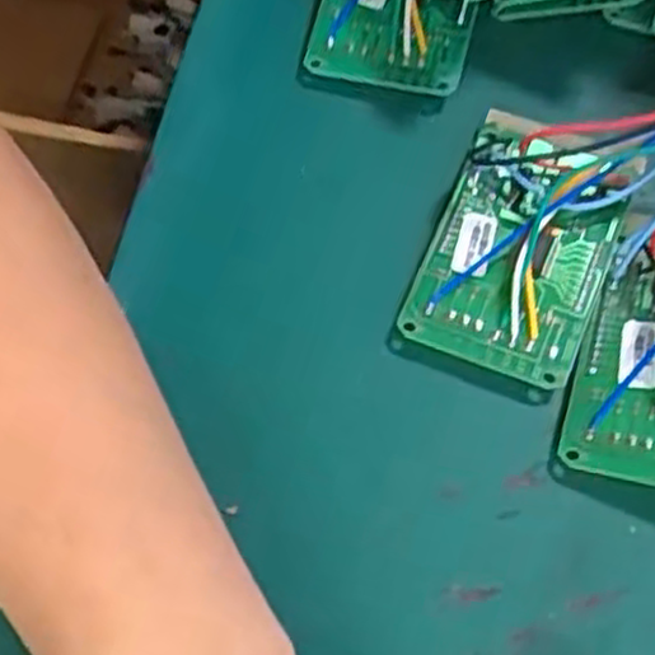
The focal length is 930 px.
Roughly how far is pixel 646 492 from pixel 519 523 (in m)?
0.034

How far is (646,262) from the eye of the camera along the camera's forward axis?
267mm

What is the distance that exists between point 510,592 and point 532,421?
4.7cm

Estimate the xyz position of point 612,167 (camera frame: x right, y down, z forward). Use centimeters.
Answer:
(8.0, -4.5, 27.1)

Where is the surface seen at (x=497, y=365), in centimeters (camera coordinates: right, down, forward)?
(4.7, 1.1, 26.0)

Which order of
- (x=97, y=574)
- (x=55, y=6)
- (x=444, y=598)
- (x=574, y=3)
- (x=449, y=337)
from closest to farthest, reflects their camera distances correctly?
1. (x=97, y=574)
2. (x=444, y=598)
3. (x=449, y=337)
4. (x=574, y=3)
5. (x=55, y=6)

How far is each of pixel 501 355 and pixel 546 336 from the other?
0.014 metres

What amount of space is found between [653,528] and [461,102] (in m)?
0.143

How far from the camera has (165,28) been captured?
0.839 m

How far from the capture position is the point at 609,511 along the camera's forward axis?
245 mm

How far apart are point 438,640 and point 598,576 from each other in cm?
4.5

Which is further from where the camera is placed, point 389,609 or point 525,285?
point 525,285

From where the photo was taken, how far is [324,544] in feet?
0.814

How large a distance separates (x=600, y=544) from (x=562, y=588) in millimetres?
16

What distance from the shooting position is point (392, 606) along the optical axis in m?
0.239

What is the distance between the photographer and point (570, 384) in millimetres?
257

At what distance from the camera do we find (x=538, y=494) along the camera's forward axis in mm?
248

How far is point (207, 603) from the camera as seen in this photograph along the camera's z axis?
0.190 m

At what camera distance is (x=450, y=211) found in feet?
0.931

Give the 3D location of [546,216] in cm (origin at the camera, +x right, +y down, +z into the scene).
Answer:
(6.2, -3.1, 27.0)

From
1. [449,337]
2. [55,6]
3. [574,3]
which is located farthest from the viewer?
[55,6]

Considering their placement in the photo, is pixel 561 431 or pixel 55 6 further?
pixel 55 6

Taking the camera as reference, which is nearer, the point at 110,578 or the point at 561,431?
the point at 110,578
